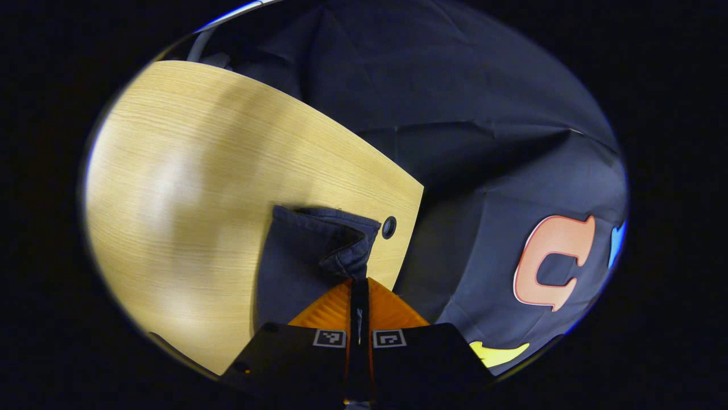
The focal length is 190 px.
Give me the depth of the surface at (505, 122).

around 12.2 in

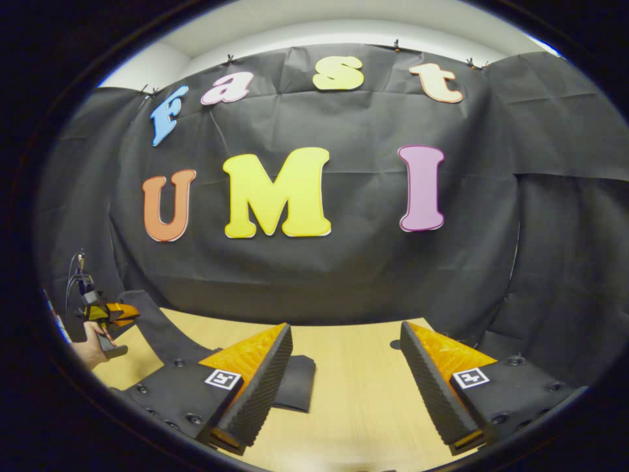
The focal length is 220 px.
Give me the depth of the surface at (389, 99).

around 26.4 in

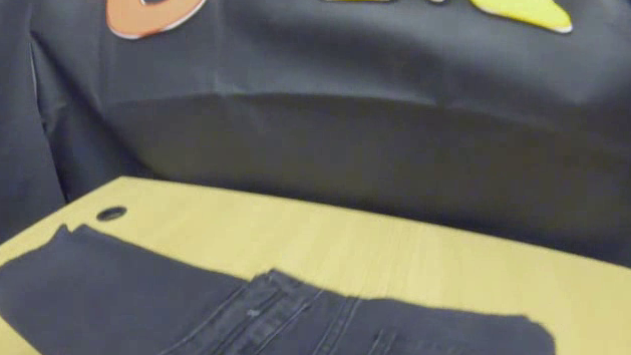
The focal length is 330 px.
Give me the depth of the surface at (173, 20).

around 20.6 in

